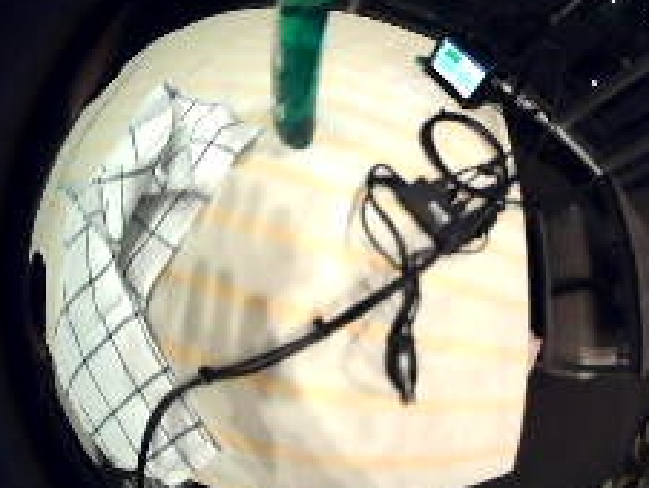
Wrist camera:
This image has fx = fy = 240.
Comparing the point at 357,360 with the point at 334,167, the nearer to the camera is the point at 357,360.
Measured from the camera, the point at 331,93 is 28.6cm away.
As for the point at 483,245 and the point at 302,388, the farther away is the point at 483,245.
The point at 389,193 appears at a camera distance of 24.3cm.
